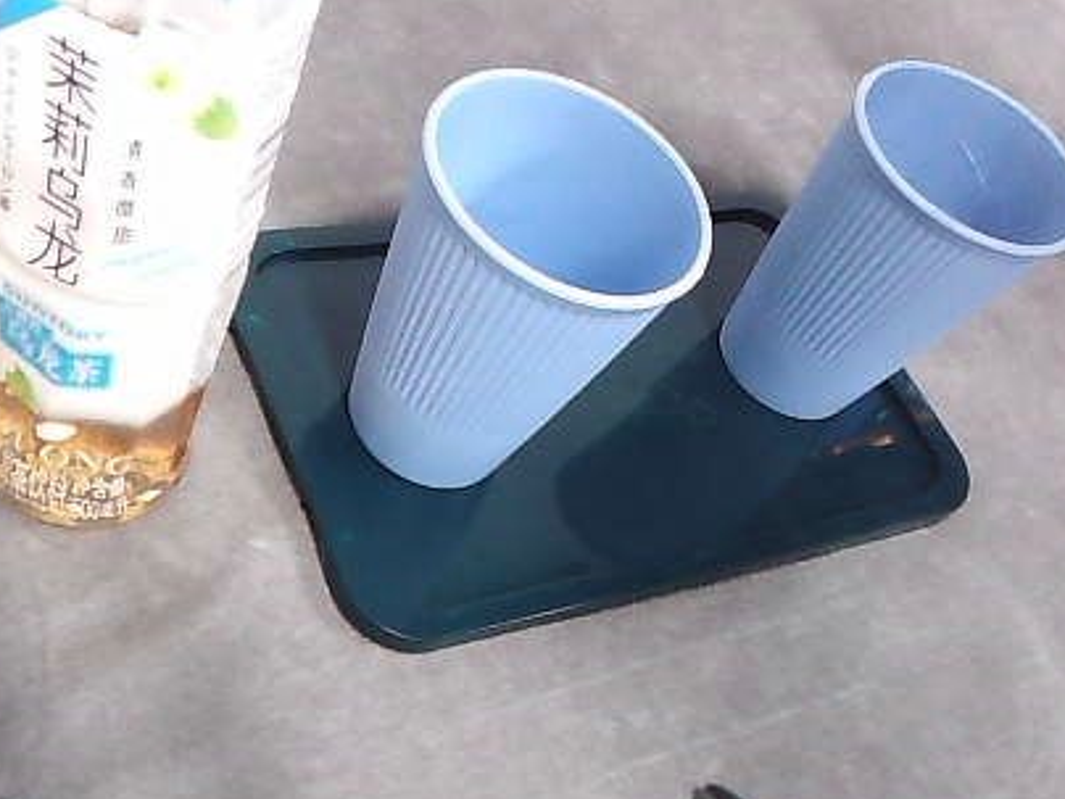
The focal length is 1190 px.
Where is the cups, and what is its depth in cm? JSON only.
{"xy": [523, 275], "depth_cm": 29.4}
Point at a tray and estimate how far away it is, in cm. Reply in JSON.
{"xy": [628, 515], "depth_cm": 40.6}
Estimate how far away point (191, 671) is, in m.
0.336
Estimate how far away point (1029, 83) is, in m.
0.649
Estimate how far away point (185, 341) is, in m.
0.287
